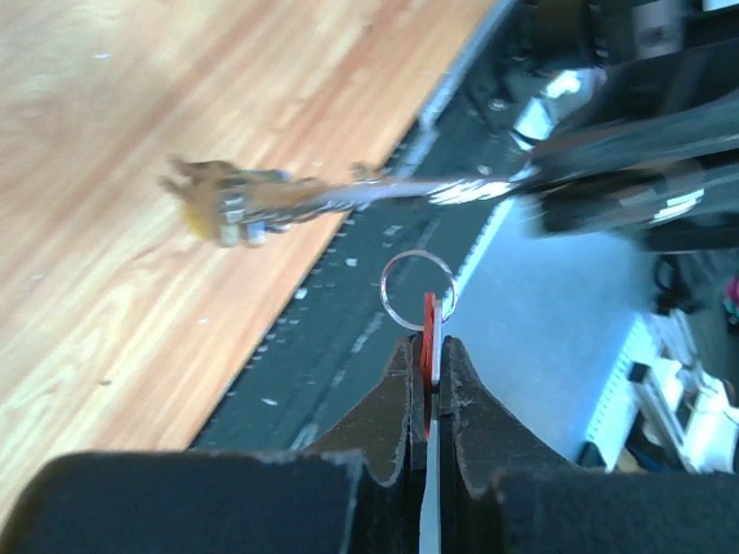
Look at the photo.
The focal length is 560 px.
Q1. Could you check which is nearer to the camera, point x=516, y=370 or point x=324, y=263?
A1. point x=324, y=263

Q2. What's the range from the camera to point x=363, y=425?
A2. 87mm

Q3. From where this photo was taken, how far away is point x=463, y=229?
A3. 456mm

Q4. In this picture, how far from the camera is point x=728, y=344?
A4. 3910mm

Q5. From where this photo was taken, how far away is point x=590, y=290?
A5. 623mm

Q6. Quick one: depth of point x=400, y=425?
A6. 86mm

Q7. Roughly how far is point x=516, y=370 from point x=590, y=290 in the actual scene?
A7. 155mm

